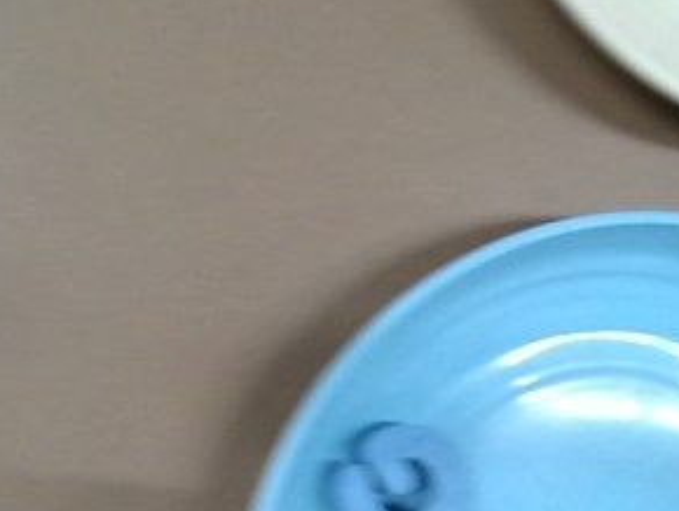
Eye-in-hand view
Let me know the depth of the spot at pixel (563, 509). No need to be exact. 24 centimetres
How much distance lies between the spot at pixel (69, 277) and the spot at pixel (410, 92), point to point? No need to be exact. 10 centimetres
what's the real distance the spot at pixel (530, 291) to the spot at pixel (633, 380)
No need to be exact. 4 centimetres
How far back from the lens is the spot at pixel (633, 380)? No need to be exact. 24 centimetres
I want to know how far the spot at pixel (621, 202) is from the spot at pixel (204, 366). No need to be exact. 12 centimetres
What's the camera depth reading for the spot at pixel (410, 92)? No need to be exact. 24 centimetres
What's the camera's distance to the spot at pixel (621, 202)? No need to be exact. 25 centimetres
